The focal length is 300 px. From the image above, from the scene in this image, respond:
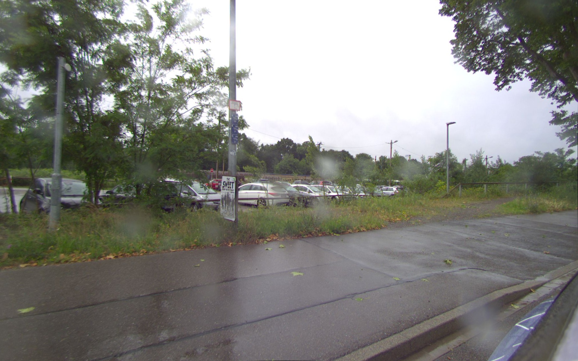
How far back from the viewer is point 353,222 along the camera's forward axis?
295 inches

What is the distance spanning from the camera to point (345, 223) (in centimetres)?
730

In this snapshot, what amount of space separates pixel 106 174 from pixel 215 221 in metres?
4.28

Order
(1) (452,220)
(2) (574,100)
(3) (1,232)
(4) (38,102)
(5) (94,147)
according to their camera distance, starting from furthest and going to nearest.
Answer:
1. (2) (574,100)
2. (1) (452,220)
3. (5) (94,147)
4. (4) (38,102)
5. (3) (1,232)

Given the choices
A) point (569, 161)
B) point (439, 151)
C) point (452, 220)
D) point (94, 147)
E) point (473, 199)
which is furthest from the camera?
point (569, 161)

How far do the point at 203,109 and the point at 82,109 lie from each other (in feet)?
11.3

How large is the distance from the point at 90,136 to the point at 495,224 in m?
11.1

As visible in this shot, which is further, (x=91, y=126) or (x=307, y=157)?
(x=307, y=157)

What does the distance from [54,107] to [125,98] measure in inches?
96.1

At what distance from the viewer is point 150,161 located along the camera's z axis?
8.26 meters

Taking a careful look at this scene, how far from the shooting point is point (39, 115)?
7.58 m

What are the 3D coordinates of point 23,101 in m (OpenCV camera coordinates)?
(-6.42, -1.78, 7.34)

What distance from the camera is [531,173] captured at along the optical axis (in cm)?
2408

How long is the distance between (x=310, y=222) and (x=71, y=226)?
495 centimetres

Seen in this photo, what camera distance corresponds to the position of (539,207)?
39.9 feet

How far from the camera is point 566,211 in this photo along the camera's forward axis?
12.7m

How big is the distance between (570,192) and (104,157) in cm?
2259

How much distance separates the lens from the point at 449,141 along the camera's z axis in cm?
1867

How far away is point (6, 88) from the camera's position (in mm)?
8250

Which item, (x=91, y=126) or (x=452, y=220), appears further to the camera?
(x=452, y=220)

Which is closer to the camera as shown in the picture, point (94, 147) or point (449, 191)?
point (94, 147)

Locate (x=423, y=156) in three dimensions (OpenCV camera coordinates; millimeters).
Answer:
(13294, -1901, 28795)

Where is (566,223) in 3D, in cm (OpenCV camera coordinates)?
(863, 138, 916)
